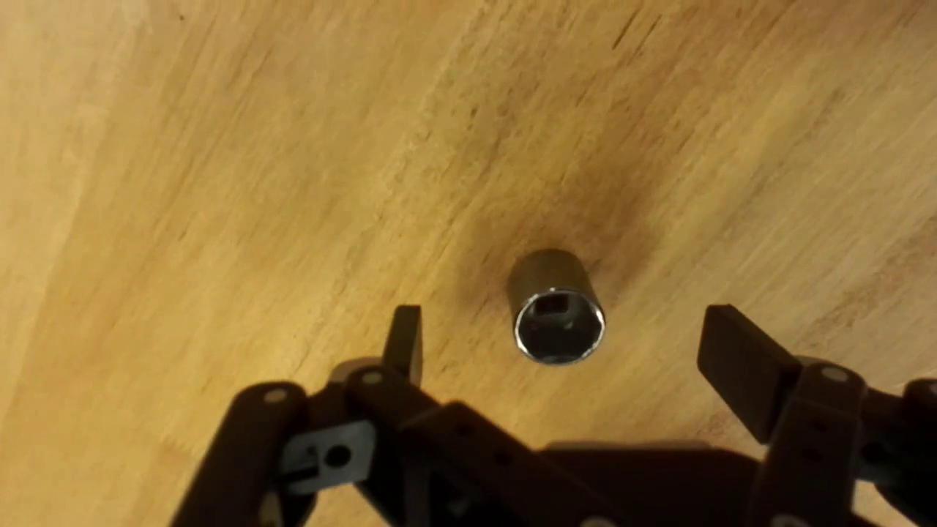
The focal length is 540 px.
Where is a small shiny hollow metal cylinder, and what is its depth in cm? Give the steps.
Pixel: (558, 313)
Endpoints: (547, 249), (564, 364)
Span in the image = sqrt((564 - 547)^2 + (364 - 249)^2) = 116 px
Real span ≈ 3.7 cm
Depth = focal length * real span / span in the image = 540 * 3.7 / 116 = 17.2 cm
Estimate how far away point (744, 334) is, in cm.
13.9
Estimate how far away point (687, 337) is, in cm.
18.9
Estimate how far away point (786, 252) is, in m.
0.174
